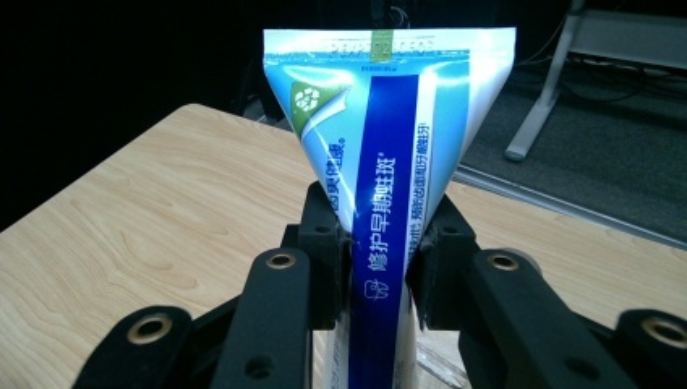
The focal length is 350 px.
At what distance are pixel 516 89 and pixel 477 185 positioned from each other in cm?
62.1

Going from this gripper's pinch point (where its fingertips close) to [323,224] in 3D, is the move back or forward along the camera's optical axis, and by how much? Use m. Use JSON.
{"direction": "back", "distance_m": 0.032}

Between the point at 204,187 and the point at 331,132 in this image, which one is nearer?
the point at 331,132

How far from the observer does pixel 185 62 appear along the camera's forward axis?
1183 mm

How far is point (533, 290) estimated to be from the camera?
0.063 metres

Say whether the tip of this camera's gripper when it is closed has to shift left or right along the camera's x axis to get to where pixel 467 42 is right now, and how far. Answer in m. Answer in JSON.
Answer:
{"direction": "right", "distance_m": 0.019}

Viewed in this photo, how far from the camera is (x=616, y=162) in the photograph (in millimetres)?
1185

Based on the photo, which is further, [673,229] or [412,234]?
[673,229]

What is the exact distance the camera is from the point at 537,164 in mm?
1228

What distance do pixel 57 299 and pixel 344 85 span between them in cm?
42.6

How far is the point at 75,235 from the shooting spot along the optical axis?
0.415 metres

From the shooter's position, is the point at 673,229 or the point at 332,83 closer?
the point at 332,83

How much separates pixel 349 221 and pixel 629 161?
1470mm

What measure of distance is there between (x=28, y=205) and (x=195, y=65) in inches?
25.44

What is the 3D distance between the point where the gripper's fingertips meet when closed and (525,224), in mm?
286

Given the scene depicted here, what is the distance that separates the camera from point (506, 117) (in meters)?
1.424

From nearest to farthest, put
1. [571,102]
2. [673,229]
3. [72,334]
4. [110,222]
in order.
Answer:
1. [72,334]
2. [110,222]
3. [673,229]
4. [571,102]

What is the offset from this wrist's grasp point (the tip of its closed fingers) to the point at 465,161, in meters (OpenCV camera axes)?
(0.442, -0.127, 1.180)

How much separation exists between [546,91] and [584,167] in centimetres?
35.3

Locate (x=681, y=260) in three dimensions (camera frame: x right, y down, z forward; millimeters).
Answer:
(287, 56, 297)

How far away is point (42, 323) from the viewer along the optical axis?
341 millimetres

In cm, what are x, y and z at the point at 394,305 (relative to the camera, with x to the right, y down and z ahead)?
(1.2, 2.6, 8.2)

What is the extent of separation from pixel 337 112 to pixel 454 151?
28mm

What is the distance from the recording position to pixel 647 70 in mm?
1510

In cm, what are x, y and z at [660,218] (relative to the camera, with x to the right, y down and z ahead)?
(92.8, 7.0, 102.2)

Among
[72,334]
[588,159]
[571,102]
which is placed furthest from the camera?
[571,102]

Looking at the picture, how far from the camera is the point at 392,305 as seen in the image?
0.269ft
